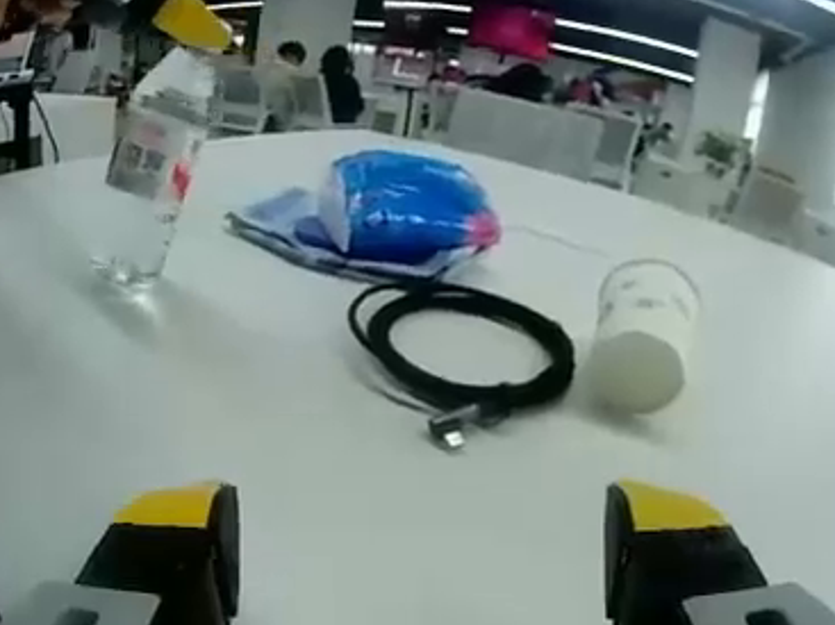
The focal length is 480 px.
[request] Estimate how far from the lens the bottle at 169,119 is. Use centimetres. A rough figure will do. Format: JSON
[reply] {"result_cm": 25}
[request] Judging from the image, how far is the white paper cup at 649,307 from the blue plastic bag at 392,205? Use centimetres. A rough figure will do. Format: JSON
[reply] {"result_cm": 21}
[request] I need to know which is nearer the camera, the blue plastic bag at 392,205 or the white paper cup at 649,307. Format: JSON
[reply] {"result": "white paper cup"}
